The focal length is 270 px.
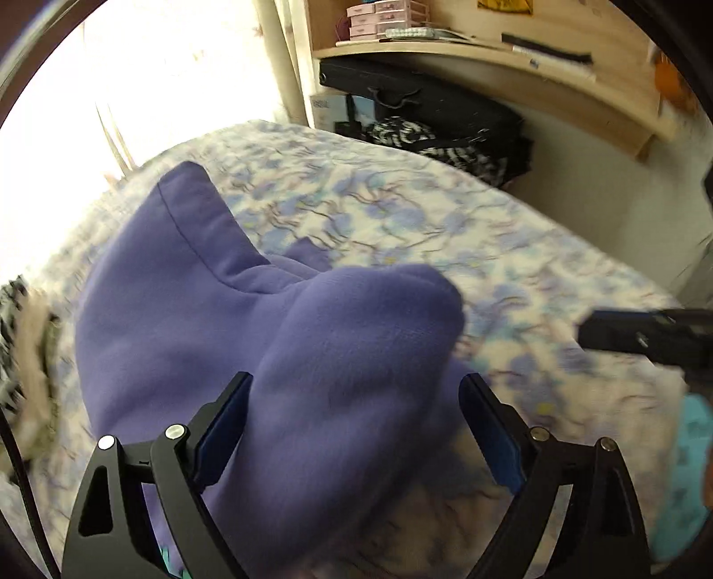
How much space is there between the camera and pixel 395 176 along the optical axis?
1.434 ft

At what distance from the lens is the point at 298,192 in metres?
0.42

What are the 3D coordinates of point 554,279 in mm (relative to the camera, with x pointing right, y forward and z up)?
(269, 298, 29)

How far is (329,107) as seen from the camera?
3.017 ft

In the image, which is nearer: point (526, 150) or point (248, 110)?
point (526, 150)

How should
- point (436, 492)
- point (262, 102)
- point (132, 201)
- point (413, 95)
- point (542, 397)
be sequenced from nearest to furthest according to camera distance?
1. point (436, 492)
2. point (542, 397)
3. point (132, 201)
4. point (413, 95)
5. point (262, 102)

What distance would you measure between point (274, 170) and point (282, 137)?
206 millimetres

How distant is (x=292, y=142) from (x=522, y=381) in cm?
65.0

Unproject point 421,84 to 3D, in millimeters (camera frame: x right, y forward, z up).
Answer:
(205, 630, 668)

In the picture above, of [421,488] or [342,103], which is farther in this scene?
[342,103]

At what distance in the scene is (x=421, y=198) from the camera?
0.40 m

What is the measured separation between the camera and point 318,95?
3.013ft

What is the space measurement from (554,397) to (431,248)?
232 mm

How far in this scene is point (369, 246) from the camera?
1.139 feet

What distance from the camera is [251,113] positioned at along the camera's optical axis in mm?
878

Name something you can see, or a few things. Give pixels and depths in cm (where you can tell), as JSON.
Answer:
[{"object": "white box", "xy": [325, 111], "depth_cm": 95.6}, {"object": "shelf", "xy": [490, 58]}, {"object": "pink boxes", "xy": [385, 17]}, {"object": "bed", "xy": [445, 232], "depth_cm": 35.8}]

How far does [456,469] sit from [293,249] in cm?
30.6

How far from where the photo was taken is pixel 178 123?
74.5 cm
